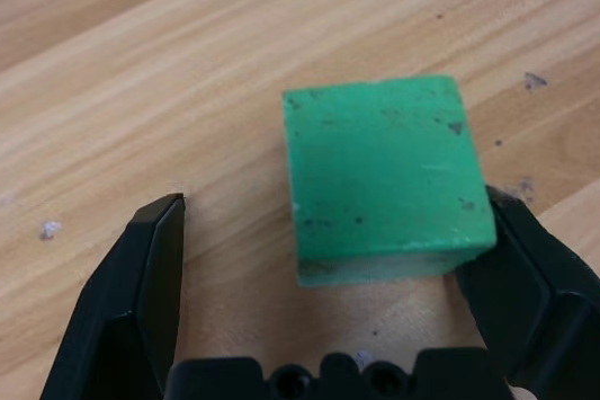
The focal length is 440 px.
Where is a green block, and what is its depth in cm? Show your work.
Pixel: (388, 197)
Endpoints: (290, 189), (480, 171)
Apparent span = sqrt((480 - 290)^2 + (189 - 171)^2) = 191 px
Real span: about 3.9 cm
Depth = focal length * real span / apparent span = 440 * 3.9 / 191 = 9.0 cm
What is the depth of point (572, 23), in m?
0.151
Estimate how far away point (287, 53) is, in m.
0.156
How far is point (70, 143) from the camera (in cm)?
14.9
